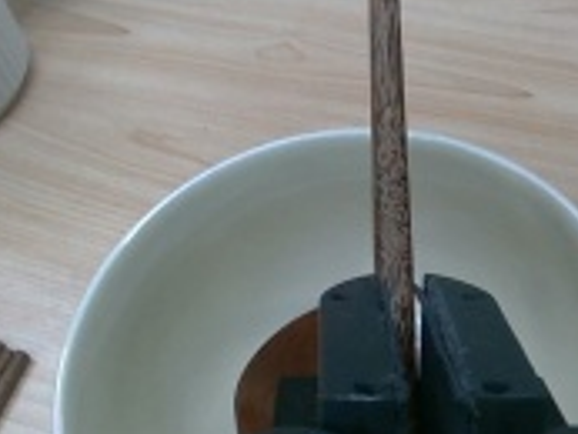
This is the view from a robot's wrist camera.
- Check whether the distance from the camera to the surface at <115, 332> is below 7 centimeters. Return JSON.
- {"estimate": false}
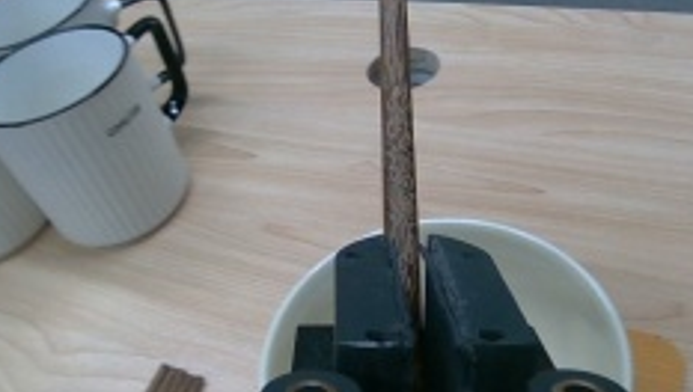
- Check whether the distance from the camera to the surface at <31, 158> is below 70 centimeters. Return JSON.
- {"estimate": true}
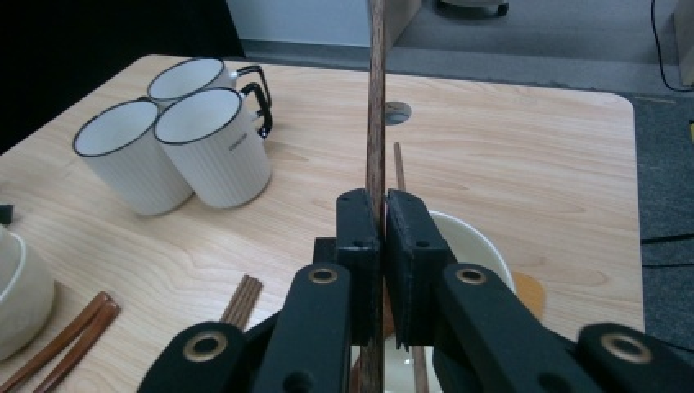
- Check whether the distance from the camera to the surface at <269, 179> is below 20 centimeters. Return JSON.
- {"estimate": false}
